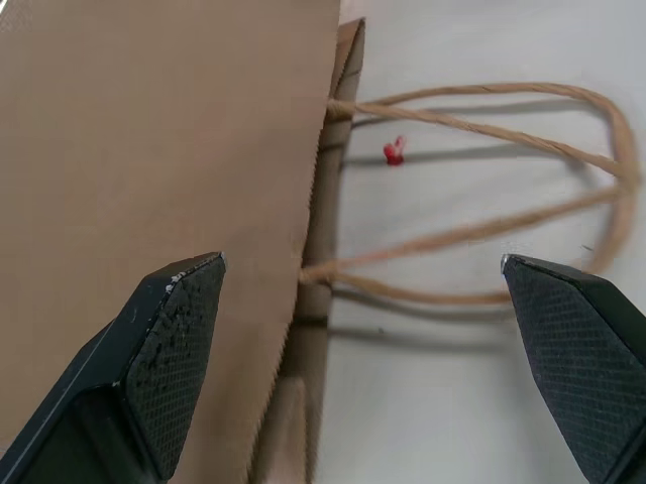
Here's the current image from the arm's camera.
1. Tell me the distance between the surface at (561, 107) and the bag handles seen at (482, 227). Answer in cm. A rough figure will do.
Approx. 5 cm
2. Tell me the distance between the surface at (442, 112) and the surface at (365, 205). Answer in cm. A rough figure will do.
Approx. 4 cm
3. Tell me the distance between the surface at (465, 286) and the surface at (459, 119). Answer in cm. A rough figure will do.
Approx. 6 cm
